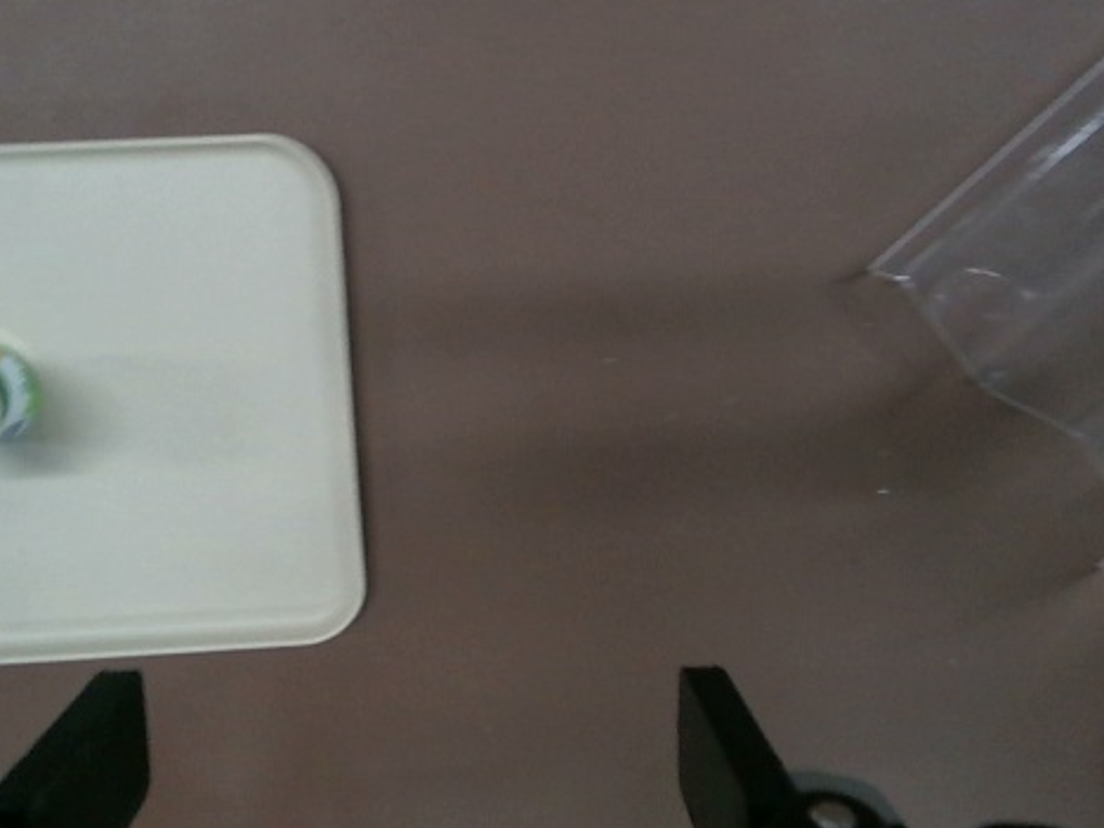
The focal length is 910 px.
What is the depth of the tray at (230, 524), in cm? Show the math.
Physical size: about 27.2 cm
Opposite edges: (19, 147), (37, 661)
Size in the image = sqrt((37 - 19)^2 + (661 - 147)^2) = 514 px
Distance = focal length * physical size / size in the image = 910 * 27.2 / 514 = 48.2 cm
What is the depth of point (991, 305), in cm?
48.3
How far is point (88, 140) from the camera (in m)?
0.430
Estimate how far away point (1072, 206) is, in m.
0.472
